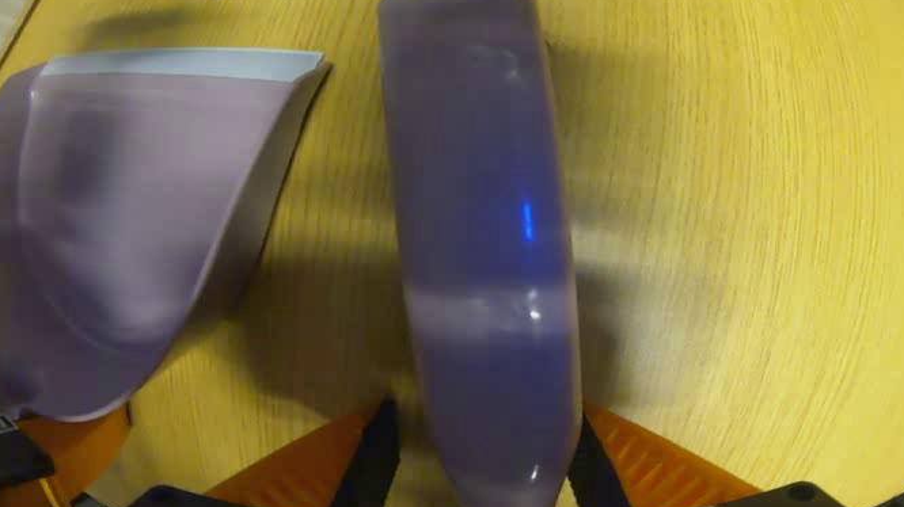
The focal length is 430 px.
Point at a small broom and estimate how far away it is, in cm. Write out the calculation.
Location: (481, 231)
Opposite edges: (411, 343), (577, 322)
Size in the image = √((577 - 411)² + (343 - 322)²) = 167 px
Physical size ≈ 4.0 cm
Distance = focal length × physical size / size in the image = 430 × 4.0 / 167 = 10.3 cm
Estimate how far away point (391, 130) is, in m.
0.101
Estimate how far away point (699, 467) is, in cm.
8.9
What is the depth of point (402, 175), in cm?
10.0
